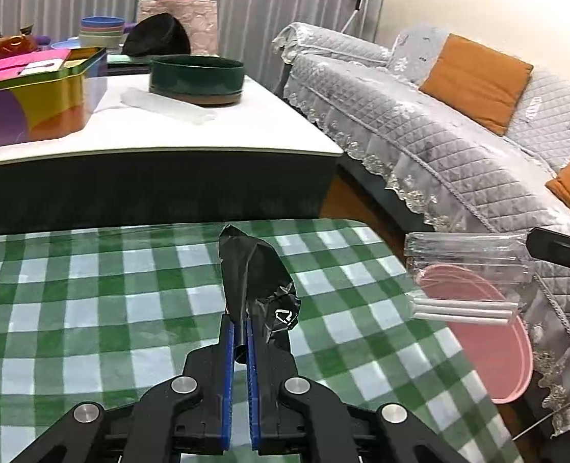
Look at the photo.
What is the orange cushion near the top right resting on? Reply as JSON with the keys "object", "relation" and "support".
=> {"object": "orange cushion", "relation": "on", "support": "sofa"}
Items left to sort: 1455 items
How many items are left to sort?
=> There are 1455 items left to sort.
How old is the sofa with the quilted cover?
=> Can't tell from the photo.
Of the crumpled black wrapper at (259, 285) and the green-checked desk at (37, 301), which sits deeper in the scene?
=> green-checked desk
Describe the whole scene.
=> This is an indoor room with a table covered in a green and white checked cloth, where a dark gripper holds a crumpled piece of black plastic. Behind it is a white-topped table with a dark green round container, stacked bowls and a colourful box. On the right are a sofa with a quilted cover and orange cushions, a pink basin and a clear packet held by another dark gripper.
